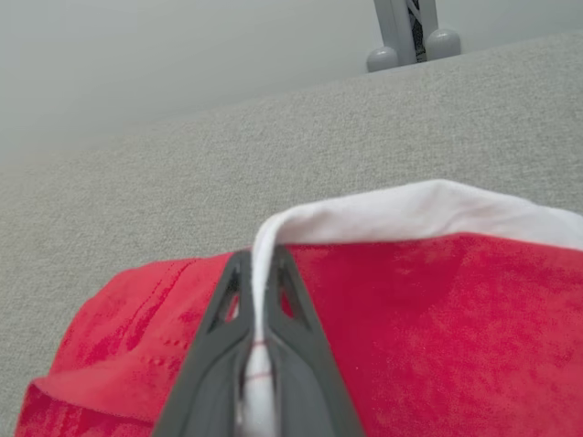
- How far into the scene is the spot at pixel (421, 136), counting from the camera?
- 23.6 cm.
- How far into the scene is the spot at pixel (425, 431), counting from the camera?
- 12.0 cm.
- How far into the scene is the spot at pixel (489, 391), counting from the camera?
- 11.7 cm.
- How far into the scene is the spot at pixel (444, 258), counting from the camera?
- 13.3 cm.
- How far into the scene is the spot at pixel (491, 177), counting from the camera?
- 19.9 cm.
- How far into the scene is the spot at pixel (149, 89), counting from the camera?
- 64.3 cm.
